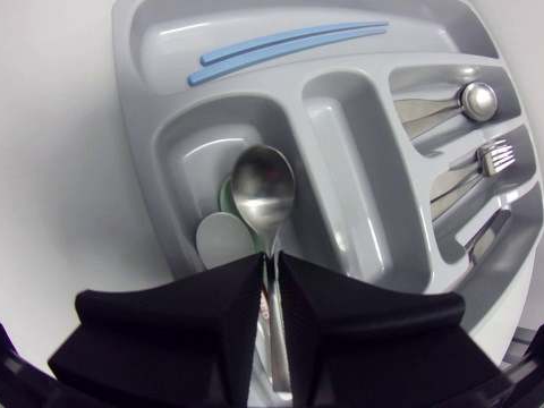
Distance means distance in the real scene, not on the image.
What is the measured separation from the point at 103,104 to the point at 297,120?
0.361ft

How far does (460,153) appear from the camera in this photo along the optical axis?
0.526 feet

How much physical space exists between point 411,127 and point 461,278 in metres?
0.136

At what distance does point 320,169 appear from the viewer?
0.344ft

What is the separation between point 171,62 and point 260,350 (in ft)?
0.563

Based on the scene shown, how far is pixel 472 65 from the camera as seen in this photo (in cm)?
13.7

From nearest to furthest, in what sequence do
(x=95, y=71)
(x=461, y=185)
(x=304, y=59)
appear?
(x=95, y=71) < (x=304, y=59) < (x=461, y=185)

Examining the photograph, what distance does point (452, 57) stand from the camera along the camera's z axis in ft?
0.425

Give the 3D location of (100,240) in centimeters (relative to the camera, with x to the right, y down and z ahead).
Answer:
(-9.1, 2.1, 11.4)

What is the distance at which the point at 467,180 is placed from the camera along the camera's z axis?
7.40 inches

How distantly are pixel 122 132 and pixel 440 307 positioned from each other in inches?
5.92

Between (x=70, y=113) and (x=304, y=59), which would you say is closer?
(x=70, y=113)

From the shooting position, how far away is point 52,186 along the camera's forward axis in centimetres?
10.6

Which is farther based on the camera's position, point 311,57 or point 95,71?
point 311,57

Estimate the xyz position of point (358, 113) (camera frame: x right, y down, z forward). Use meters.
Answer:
(0.046, -0.048, 0.126)

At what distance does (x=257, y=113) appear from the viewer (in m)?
0.113

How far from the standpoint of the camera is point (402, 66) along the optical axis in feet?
0.382

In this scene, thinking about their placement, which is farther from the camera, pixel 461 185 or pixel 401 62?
pixel 461 185

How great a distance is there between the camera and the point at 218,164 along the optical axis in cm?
12.9

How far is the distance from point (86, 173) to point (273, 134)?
103mm

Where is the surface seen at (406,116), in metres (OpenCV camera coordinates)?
(0.102, -0.066, 0.169)

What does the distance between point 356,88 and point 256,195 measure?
0.245ft

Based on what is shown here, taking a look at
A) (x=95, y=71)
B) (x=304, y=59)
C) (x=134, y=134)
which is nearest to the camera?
(x=134, y=134)
